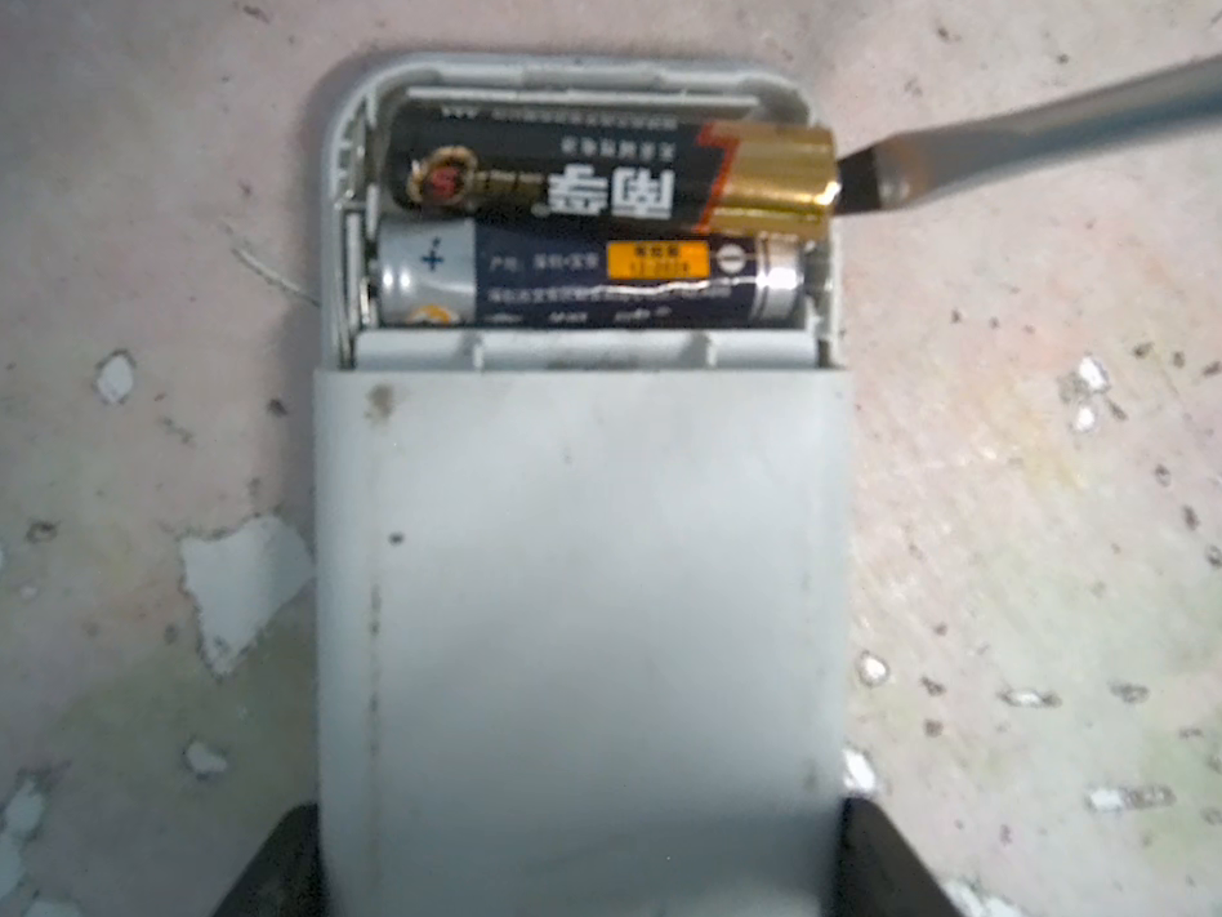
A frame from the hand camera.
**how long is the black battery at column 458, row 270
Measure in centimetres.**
4.3

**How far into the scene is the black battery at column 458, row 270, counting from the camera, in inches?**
3.4

